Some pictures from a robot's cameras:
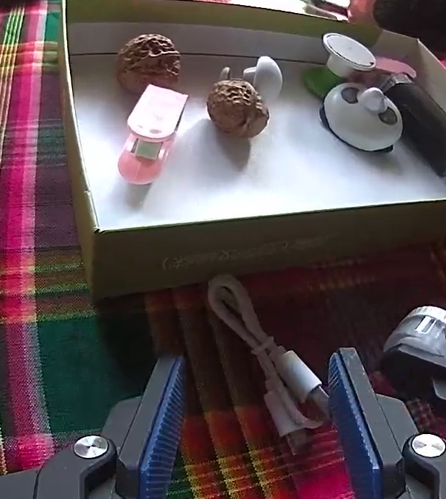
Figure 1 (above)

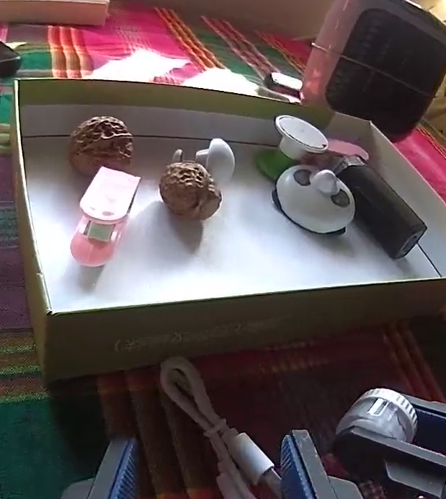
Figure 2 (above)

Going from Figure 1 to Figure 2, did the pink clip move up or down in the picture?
down
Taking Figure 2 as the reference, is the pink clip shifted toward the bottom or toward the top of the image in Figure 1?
toward the top
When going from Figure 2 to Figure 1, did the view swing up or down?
down
